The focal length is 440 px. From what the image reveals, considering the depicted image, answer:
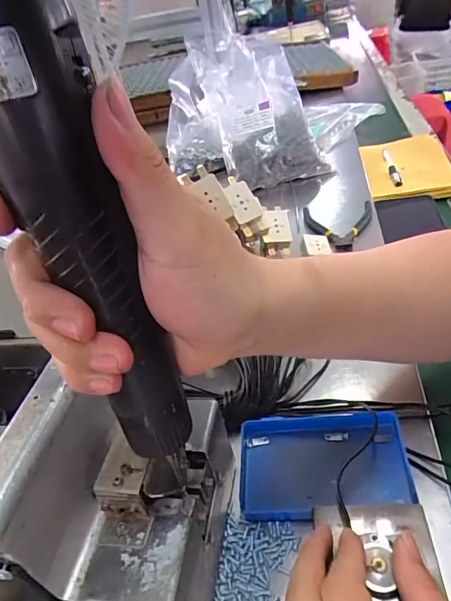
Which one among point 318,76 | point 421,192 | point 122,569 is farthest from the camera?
point 318,76

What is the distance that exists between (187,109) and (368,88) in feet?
1.775

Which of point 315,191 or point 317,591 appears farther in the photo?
point 315,191

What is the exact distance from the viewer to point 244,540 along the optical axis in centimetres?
28.4

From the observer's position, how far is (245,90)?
78.5 centimetres

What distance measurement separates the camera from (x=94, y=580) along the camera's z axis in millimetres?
210

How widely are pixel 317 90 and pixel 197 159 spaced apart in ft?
1.596

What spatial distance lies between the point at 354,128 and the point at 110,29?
56.7 cm

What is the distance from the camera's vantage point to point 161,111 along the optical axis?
1.139 metres

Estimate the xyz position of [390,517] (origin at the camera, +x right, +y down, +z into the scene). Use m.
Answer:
(0.097, 0.128, 0.256)

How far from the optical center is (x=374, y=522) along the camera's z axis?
256mm

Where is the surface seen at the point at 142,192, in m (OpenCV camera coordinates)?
(-0.028, -0.036, 0.146)

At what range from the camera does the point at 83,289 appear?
0.158m

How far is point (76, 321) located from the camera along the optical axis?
0.155 metres

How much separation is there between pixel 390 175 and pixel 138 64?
115.2 cm

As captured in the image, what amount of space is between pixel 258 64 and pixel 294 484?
68.4 cm

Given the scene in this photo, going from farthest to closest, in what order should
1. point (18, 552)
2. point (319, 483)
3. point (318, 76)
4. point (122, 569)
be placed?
point (318, 76) → point (319, 483) → point (122, 569) → point (18, 552)

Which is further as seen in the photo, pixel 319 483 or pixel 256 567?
pixel 319 483

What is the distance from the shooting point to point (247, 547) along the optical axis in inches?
11.05

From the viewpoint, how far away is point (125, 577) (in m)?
0.209

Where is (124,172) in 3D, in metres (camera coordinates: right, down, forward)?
(-0.033, -0.042, 0.142)

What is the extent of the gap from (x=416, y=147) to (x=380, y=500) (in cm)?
64.7

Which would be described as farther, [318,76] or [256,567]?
[318,76]
